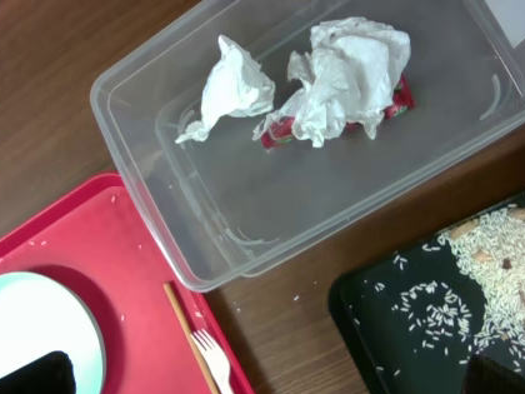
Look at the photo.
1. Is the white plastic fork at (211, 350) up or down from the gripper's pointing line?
For pointing at the white plastic fork at (211, 350), the required vertical shift in the gripper's frame is down.
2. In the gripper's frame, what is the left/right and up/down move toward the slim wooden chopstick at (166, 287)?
Aligning the claw with the slim wooden chopstick at (166, 287) in the gripper frame takes 10.1 cm left and 15.2 cm down.
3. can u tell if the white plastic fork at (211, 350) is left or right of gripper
Left, that's it.
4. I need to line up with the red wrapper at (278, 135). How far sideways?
0.7 cm right to line up with the red wrapper at (278, 135).
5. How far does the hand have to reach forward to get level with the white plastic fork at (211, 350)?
Close to 23.0 cm.
